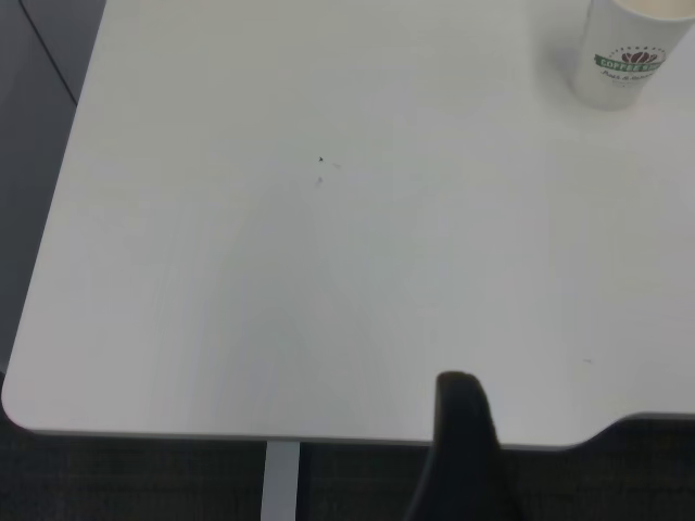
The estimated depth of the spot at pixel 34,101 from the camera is 891 millimeters.
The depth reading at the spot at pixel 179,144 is 569 millimeters.
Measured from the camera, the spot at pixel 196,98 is 592 millimeters away.
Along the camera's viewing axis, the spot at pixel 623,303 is 506 millimeters out.
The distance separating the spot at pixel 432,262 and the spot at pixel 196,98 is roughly 259 millimeters.
